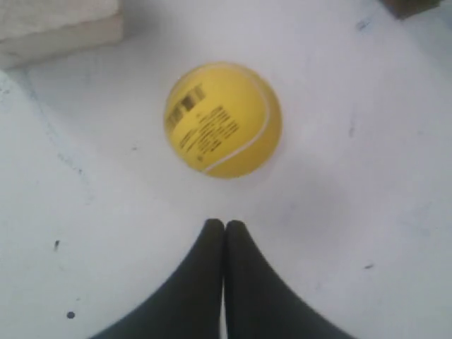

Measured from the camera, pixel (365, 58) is 235 mm away.
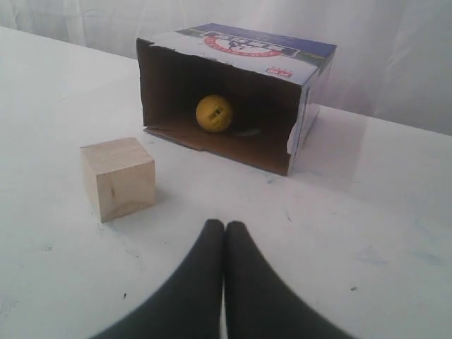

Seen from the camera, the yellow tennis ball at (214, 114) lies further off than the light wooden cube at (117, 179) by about 169 mm.
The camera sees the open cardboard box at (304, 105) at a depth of 444 mm.
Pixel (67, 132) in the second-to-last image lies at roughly 186 mm from the camera.
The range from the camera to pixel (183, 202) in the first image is 208 mm.
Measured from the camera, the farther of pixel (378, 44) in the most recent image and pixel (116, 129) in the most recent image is pixel (378, 44) in the most recent image.
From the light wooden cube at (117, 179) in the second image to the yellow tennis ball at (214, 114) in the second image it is 210 mm.
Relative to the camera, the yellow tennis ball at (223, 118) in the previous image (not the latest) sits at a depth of 154 mm.
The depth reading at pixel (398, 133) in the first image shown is 249 mm.
